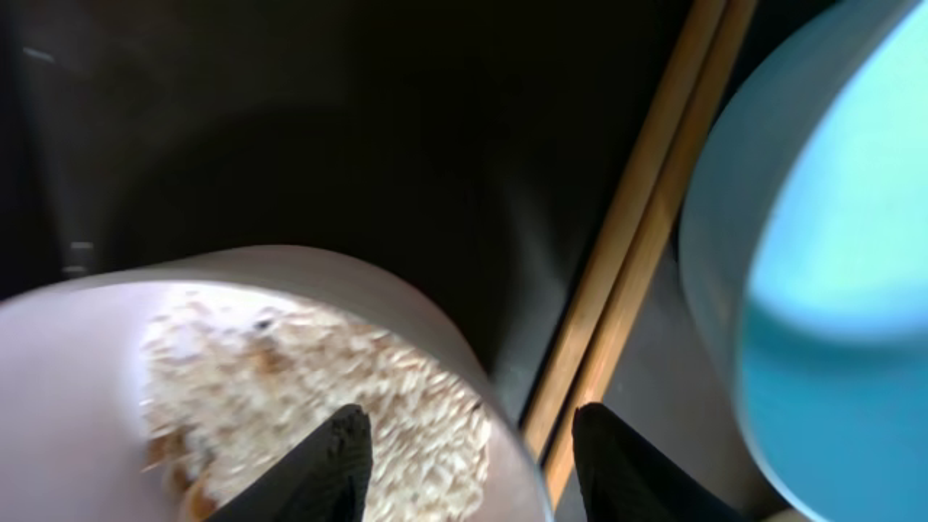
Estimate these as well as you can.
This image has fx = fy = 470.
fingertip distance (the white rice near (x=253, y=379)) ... 6.0 centimetres
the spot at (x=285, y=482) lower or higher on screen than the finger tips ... lower
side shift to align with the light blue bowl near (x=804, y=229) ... right 8.4 centimetres
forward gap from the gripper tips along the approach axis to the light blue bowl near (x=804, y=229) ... 3.7 centimetres
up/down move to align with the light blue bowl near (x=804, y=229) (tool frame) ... up 2.8 centimetres
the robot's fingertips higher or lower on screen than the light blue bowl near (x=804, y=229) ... lower
